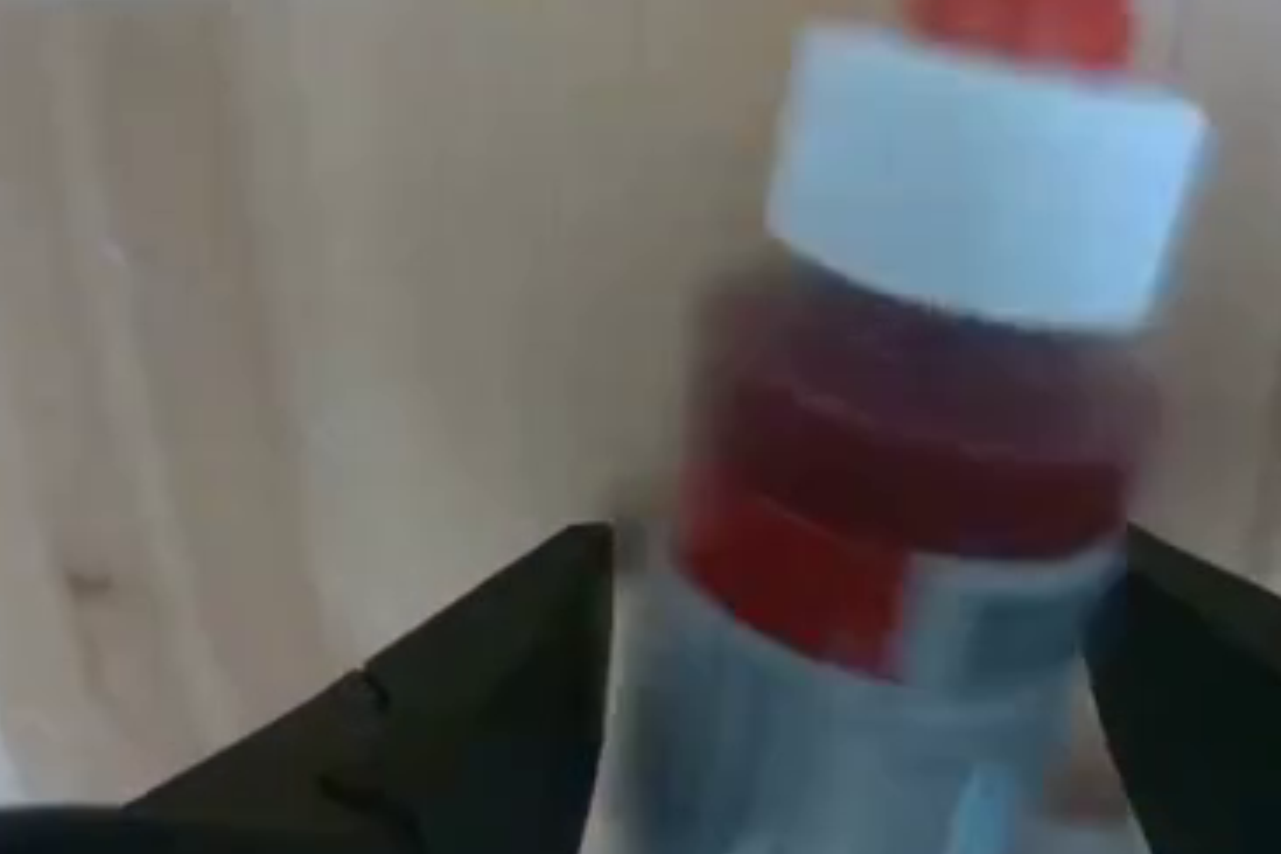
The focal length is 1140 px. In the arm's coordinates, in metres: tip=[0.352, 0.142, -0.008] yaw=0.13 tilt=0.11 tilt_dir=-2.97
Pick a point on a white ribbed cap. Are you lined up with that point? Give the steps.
White ribbed cap: at (988, 176)
Spot straight below the gripper: (849, 564)
Error right in the picture ≈ 0.009 m
Error up in the picture ≈ 0.040 m
Picture right, in the arm's axes = (cos(yaw), sin(yaw)) = (cos(0.13), sin(0.13)) = (0.992, 0.130)
Picture up, in the arm's axes = (-sin(yaw), cos(yaw)) = (-0.130, 0.992)
Move = error right × picture right + error up × picture up = 0.009 × (0.992, 0.130) + 0.040 × (-0.130, 0.992) = (0.004, 0.041) m
Target = tip + move = (0.352, 0.142) + (0.004, 0.041) = (0.356, 0.183) m
Distance to move = √(0.004² + 0.041²) = 0.041 m
Lined up (within 0.02 m)? 0.041 ≥ 0.02, so no
